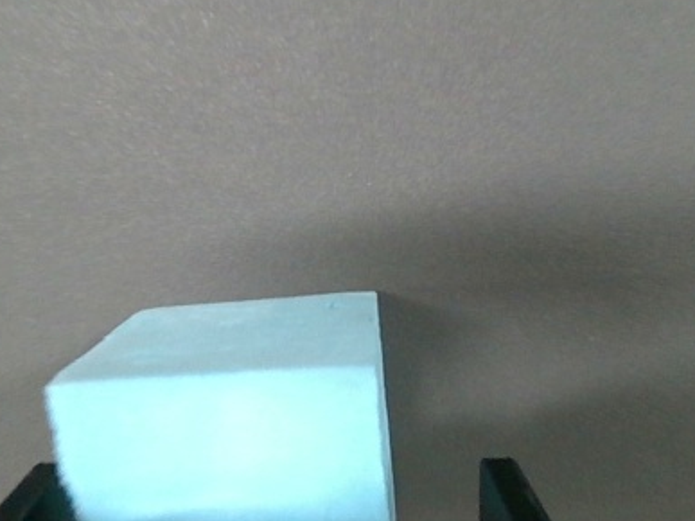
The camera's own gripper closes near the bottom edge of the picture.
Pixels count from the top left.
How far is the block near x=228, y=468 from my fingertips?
About 46 millimetres.
